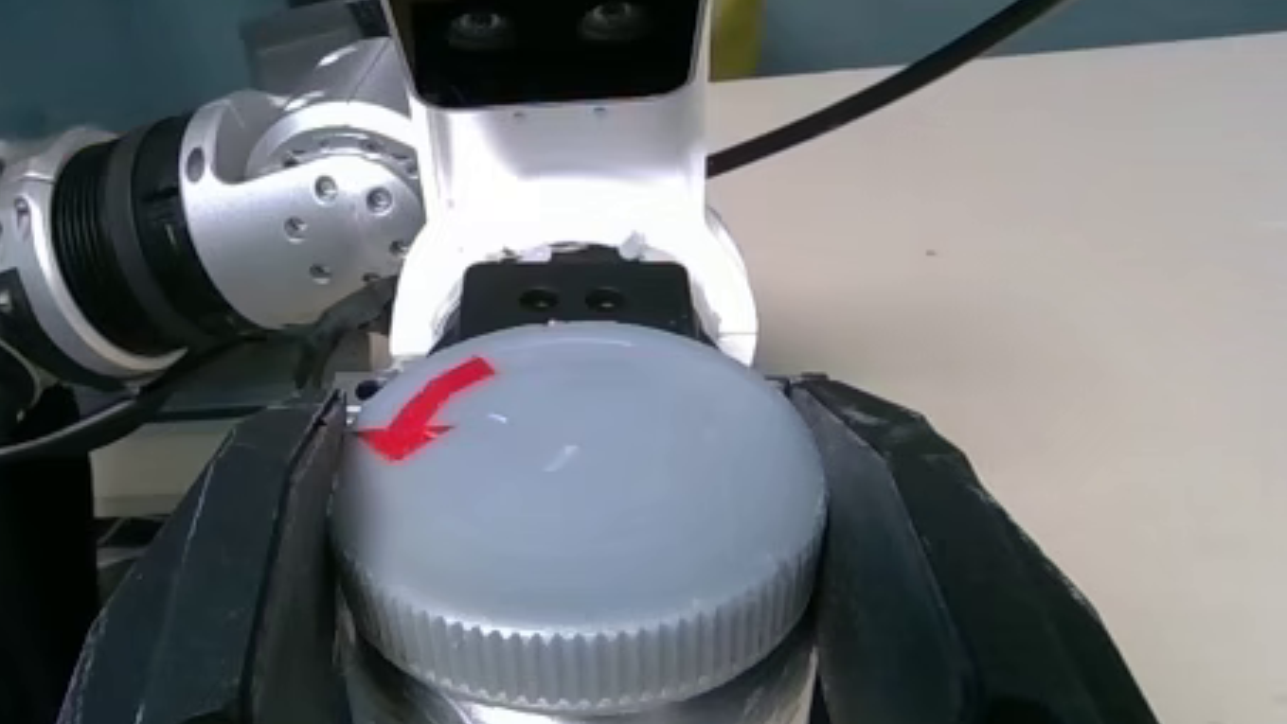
For a 9 centimetres opening, is the cap narrow enough? Return a boolean.
true

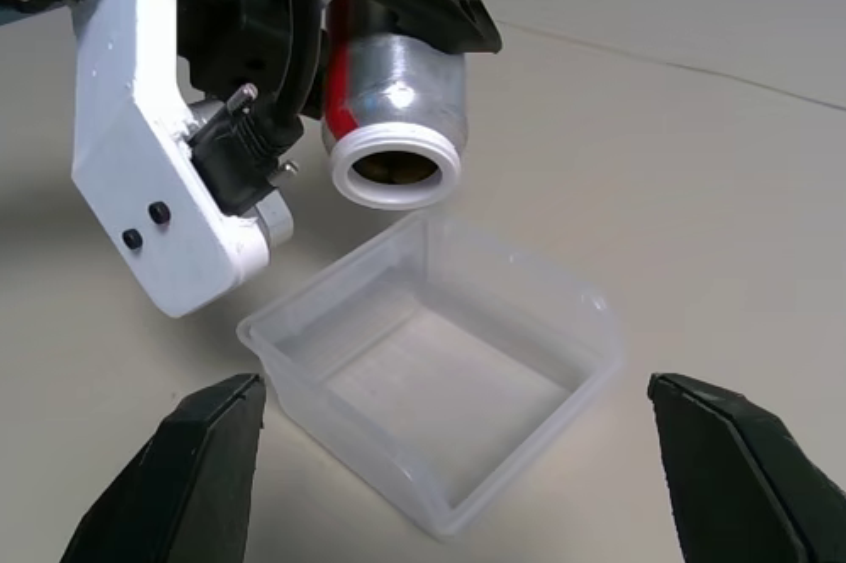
For a 2 centimetres opening, is the silvery bottle narrow enough? Return a boolean.
false

